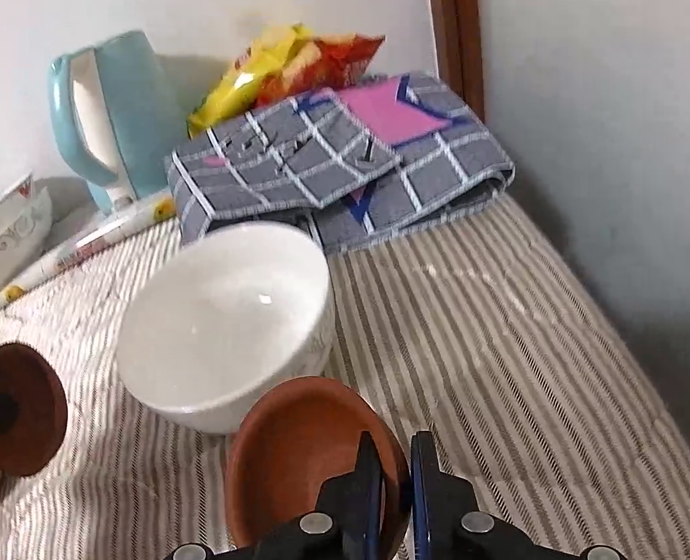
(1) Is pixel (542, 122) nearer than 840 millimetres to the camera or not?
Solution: yes
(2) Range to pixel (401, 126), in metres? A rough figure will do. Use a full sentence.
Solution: In this image, the depth of pixel (401, 126) is roughly 0.32 metres.
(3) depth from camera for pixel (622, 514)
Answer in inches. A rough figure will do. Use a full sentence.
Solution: Pixel (622, 514) lies at roughly 5 inches from the camera.
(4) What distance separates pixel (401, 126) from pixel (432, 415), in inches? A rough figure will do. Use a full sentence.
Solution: Taking depth into account, pixel (401, 126) and pixel (432, 415) are 9 inches apart.
